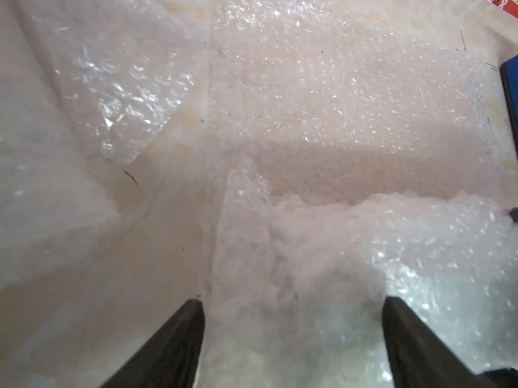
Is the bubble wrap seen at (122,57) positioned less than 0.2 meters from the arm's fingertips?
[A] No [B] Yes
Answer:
[B] Yes
